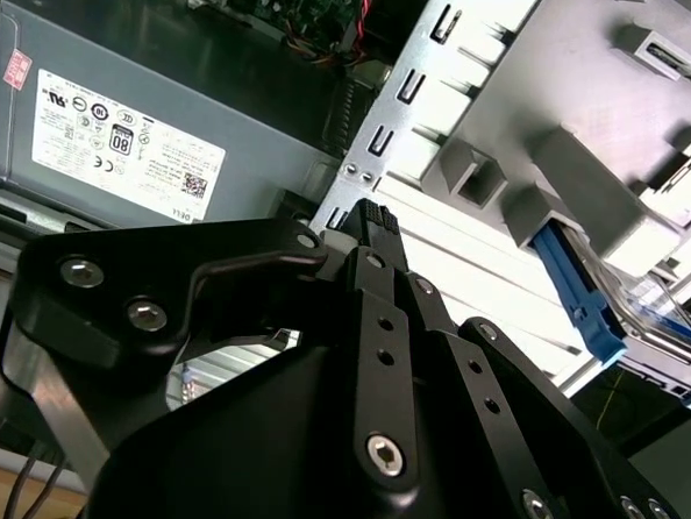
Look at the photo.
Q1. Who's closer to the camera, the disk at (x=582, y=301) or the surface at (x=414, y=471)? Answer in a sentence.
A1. The surface at (x=414, y=471) is nearer the lens.

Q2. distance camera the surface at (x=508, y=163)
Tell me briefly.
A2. Somewhere near 34.6cm.

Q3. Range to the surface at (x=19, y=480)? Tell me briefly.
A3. Close to 50.0cm.

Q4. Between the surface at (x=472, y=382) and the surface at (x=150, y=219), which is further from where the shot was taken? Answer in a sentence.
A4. It would be the surface at (x=150, y=219).

